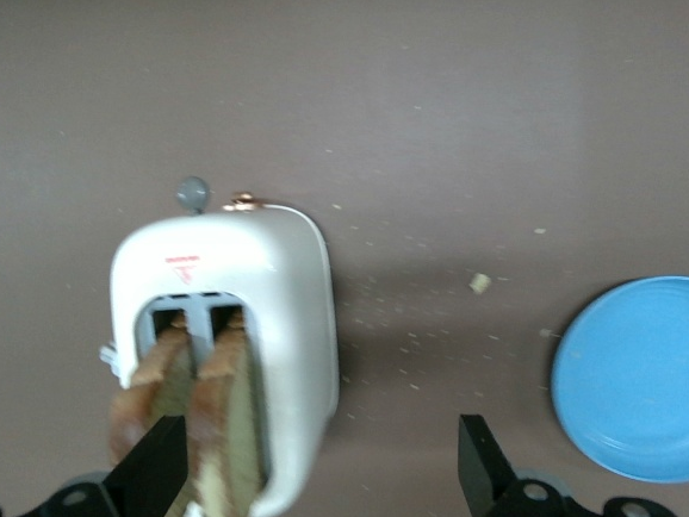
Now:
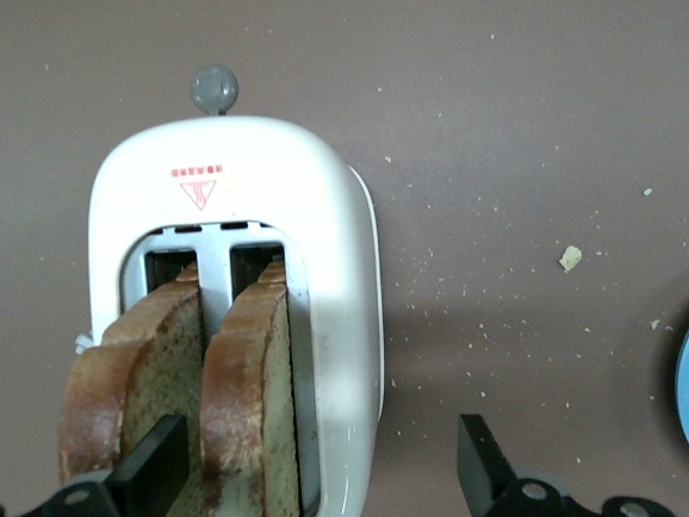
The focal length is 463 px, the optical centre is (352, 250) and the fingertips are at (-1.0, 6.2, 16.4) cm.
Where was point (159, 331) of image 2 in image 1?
[164, 375]
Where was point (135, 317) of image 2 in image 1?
[148, 365]
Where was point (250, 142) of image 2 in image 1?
[218, 238]
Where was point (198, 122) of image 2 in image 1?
[183, 221]
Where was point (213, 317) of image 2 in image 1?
[200, 354]
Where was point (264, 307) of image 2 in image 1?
[229, 356]
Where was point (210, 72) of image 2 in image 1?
[190, 183]
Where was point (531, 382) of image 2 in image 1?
[451, 377]
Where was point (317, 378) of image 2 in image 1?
[270, 395]
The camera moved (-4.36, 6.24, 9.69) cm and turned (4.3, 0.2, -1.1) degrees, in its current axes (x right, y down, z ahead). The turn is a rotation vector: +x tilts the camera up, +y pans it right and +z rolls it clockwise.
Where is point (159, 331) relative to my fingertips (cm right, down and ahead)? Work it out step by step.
In image 1: (164, 375)
Lens distortion: small
Without the rotation = (164, 375) rotated by (-4.3, -0.2, 1.1) degrees = (155, 410)
Shift in y = 410 - 331 = 79 px
Pixels from centre = 410 - 250 = 160 px
Depth = (focal length × move down - pixels from centre × move ahead) / shift = (463 × 6.24 - 160 × 9.69) / 79 = (2889.12 - 1550.4) / 79 = 1338.72 / 79 = 16.9 cm
Right of the camera = (x - centre x) × depth / focal length = (159 - 352) × 16.9 / 463 = -7.0 cm
Down from the camera = (y - centre y) × depth / focal length = (331 - 250) × 16.9 / 463 = 3.0 cm
From the fingertips = (right, down, depth) - fingertips = (-7.0, 3.0, 16.9) - (-1.0, 6.2, 16.4) = (-6.0, -3.2, 0.5) cm
If I closed now, would that point be between the fingertips? no
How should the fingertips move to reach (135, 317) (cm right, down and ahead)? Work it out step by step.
In image 1: (148, 365)
Lens distortion: small
Without the rotation = (148, 365) rotated by (-4.3, -0.2, 1.1) degrees = (139, 399)
Shift in y = 399 - 317 = 82 px
Pixels from centre = 399 - 250 = 149 px
Depth = (focal length × move down - pixels from centre × move ahead) / shift = (463 × 6.24 - 149 × 9.69) / 82 = (2889.12 - 1443.81) / 82 = 1445.31 / 82 = 17.6 cm
Right of the camera = (x - centre x) × depth / focal length = (135 - 352) × 17.6 / 463 = -8.2 cm
Down from the camera = (y - centre y) × depth / focal length = (317 - 250) × 17.6 / 463 = 2.5 cm
From the fingertips = (right, down, depth) - fingertips = (-8.2, 2.5, 17.6) - (-1.0, 6.2, 16.4) = (-7.2, -3.7, 1.2) cm
If I closed now, would that point be between the fingertips? no
